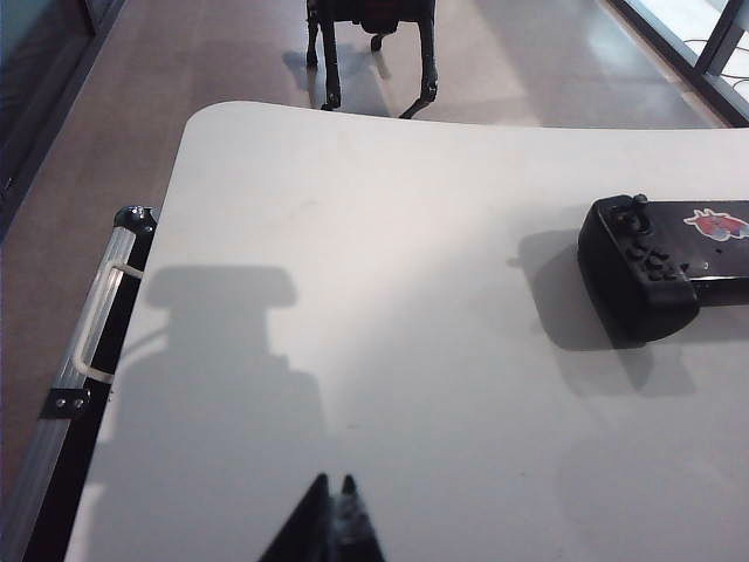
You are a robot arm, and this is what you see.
1. Is the remote control right of the gripper or left of it?
right
2. For the red cartoon sticker, what's the left/right correction for the gripper (centimeters)? No need to be exact. Spell it out.
right: twenty-five centimetres
